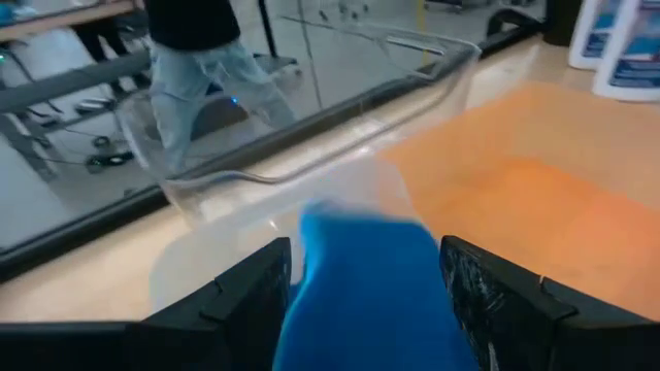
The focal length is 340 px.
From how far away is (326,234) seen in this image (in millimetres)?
159

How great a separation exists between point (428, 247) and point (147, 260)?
235mm

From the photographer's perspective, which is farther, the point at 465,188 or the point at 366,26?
the point at 366,26

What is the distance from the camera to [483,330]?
8.2cm

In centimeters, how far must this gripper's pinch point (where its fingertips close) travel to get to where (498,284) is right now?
4.4

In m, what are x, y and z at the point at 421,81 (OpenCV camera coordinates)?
(0.123, -0.148, 0.462)

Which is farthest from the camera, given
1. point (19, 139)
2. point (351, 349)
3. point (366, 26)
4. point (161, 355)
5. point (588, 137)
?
point (366, 26)

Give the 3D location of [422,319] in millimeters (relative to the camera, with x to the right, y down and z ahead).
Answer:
(38, 56, 141)

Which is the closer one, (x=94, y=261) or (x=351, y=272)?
(x=351, y=272)

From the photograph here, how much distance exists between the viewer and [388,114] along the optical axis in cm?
41.9

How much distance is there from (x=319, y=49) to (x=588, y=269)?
11.698 ft

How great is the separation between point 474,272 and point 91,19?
7.713ft

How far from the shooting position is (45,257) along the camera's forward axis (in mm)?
299

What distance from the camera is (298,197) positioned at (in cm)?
19.8

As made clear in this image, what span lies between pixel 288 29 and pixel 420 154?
174.42 inches

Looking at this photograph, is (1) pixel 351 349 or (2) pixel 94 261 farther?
(2) pixel 94 261

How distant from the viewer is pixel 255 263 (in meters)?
0.085

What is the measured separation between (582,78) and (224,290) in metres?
0.521

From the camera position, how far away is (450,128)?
26.3 centimetres

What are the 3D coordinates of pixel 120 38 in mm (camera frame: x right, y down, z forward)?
(-1242, -880, 1934)

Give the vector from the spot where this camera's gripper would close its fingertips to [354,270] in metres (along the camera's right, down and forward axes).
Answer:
(-0.001, 0.017, 0.039)

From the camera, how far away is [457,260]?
0.094 meters

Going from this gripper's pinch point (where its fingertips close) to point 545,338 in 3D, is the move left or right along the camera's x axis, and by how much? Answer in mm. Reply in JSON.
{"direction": "right", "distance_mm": 29}

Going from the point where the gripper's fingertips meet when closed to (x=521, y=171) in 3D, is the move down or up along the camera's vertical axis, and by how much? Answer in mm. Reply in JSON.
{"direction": "up", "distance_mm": 35}

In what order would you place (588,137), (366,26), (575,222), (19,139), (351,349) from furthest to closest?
(366,26) > (19,139) > (588,137) > (575,222) > (351,349)

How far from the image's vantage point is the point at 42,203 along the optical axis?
1.869m

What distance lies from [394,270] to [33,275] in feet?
1.036
